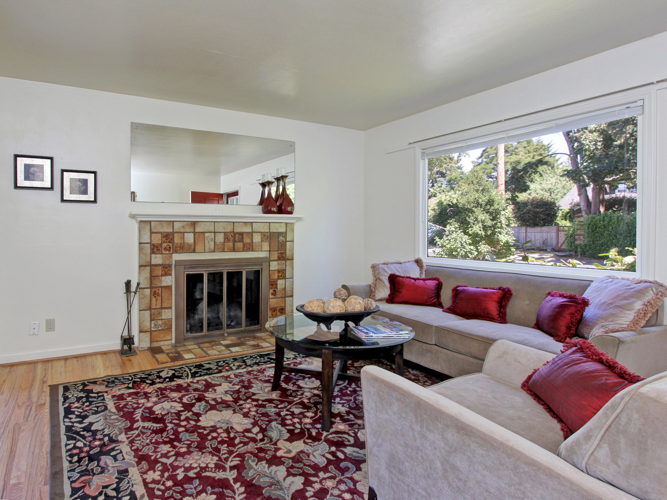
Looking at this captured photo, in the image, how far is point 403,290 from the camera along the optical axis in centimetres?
374

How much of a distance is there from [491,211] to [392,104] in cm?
143

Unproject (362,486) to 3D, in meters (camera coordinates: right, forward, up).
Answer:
(0.12, 1.75, -1.04)

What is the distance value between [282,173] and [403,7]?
8.27ft

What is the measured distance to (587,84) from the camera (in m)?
2.95

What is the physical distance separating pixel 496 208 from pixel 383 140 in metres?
1.67

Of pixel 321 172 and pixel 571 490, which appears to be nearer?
pixel 571 490

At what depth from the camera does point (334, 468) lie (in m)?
1.88

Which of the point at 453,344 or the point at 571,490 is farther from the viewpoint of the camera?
the point at 453,344

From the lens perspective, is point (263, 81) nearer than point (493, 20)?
No

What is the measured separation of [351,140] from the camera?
16.5ft

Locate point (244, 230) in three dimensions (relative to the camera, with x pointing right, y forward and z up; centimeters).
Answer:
(-97, 427, 22)

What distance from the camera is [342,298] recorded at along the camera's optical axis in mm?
2788

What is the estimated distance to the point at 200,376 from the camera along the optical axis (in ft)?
9.86

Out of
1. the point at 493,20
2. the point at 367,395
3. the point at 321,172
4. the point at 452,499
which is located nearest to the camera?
the point at 452,499

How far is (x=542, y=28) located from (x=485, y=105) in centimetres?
117

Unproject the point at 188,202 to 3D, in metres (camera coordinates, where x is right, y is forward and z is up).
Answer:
(-1.49, 4.00, 0.49)

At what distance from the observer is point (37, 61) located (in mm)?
2857

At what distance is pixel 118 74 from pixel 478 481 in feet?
11.7

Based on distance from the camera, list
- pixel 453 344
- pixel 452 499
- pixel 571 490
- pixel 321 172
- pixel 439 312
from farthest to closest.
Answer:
pixel 321 172 → pixel 439 312 → pixel 453 344 → pixel 452 499 → pixel 571 490

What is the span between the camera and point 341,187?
4.98 meters

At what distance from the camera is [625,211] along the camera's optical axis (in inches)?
113

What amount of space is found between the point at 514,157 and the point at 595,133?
650 mm
